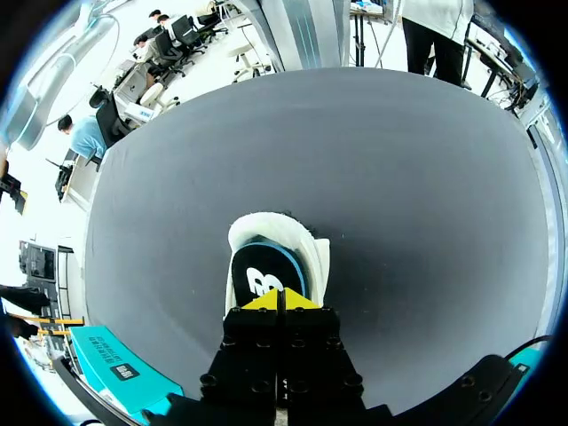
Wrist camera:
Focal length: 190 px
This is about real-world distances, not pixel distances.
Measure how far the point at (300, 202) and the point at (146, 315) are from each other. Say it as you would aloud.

Three hundred fifty-six millimetres.

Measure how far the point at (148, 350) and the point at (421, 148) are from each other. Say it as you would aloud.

Six hundred nineteen millimetres.

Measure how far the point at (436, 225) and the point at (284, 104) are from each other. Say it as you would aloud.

Three hundred eight millimetres.

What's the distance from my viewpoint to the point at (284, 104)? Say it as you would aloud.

Two hundred ninety millimetres.

